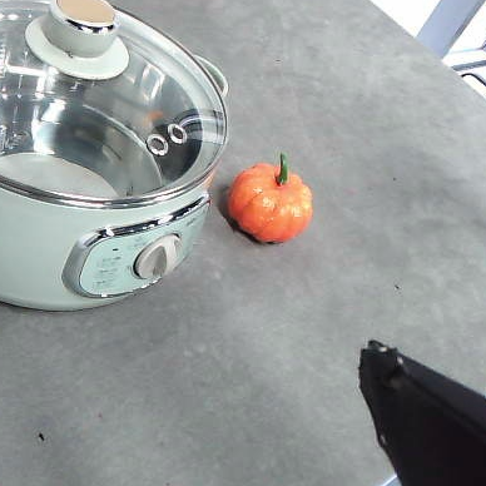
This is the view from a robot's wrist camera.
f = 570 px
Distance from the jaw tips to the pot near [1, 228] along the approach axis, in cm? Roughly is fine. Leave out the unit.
22
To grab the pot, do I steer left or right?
left
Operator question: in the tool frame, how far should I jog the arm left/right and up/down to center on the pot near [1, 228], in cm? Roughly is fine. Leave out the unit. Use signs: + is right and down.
[-11, 4]
